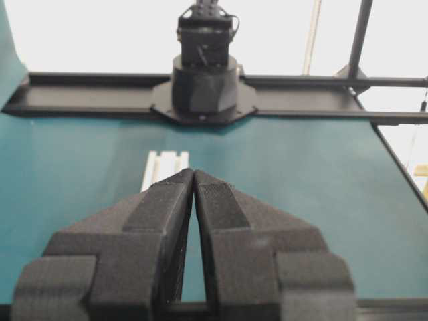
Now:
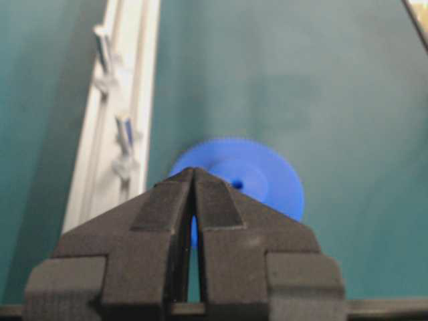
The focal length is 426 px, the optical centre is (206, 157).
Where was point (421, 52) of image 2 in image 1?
[421, 213]
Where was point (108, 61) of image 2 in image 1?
hidden
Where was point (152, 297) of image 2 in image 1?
on the gripper
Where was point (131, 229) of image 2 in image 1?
on the gripper
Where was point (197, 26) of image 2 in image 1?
hidden
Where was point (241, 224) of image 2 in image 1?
on the gripper
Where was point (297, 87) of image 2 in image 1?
hidden
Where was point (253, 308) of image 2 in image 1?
on the gripper
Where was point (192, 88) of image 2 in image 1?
hidden
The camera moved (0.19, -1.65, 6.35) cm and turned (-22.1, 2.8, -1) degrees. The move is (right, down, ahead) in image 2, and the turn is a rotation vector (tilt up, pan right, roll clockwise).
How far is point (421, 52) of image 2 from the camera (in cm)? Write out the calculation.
In image 1: (421, 213)
Lens distortion: small
Without the rotation = (421, 213) rotated by (22.1, -2.8, 1) degrees = (400, 50)
Parallax in x = 400 - 421 = -21 px
Pixels from centre = 400 - 206 = 194 px
Depth = (focal length * move right - pixels from centre * move ahead) / parallax = (426 * 0.19 - 194 * 6.35) / (-21) = (80.94 - 1231.9) / (-21) = -1150.96 / (-21) = 54.8 cm
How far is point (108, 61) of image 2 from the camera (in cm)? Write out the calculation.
In image 1: hidden, so can't triangulate
Depth by eye ≈ 42.2 cm
